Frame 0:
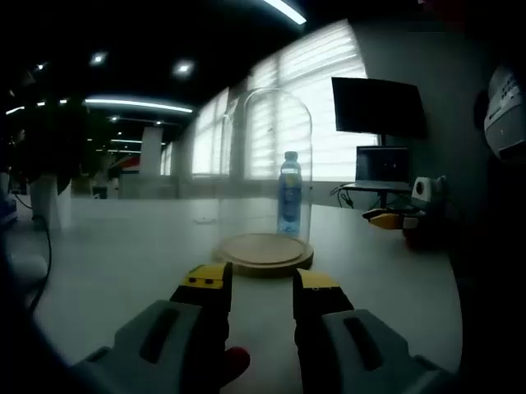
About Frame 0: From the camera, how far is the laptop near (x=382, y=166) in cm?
91.1 cm

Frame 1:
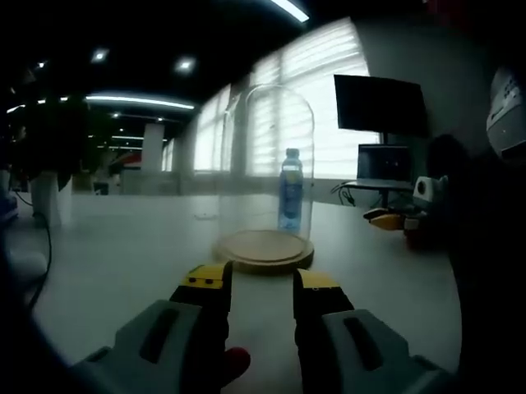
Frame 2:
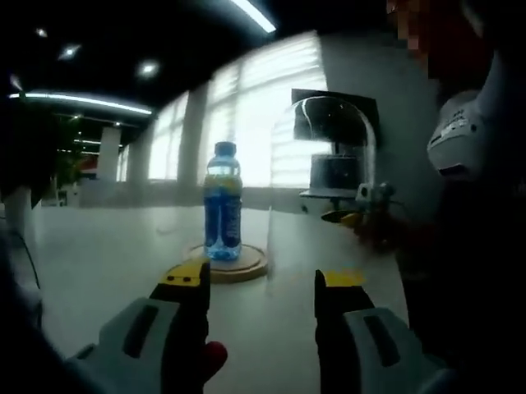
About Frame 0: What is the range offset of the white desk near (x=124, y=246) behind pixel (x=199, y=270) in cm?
14.2 cm

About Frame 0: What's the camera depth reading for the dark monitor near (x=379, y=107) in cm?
80.3 cm

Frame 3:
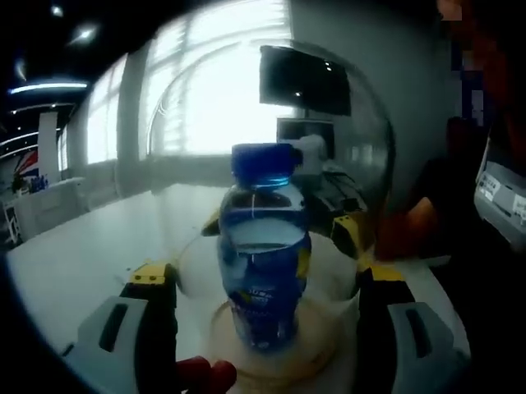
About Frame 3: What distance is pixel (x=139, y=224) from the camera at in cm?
47.3 cm

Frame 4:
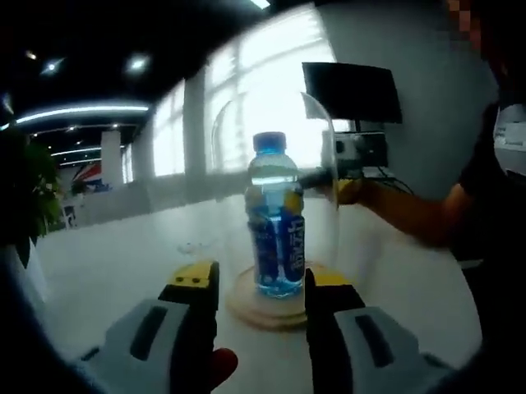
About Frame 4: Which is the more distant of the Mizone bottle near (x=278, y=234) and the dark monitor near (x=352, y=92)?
the dark monitor

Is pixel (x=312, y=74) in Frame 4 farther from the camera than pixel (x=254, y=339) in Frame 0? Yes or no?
yes

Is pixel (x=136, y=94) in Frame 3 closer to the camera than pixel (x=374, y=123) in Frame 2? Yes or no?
no

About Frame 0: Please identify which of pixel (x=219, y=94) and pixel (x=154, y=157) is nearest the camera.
pixel (x=219, y=94)

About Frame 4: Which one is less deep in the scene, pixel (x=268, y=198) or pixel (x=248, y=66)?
pixel (x=268, y=198)

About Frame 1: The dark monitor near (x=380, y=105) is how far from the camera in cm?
78.9 cm

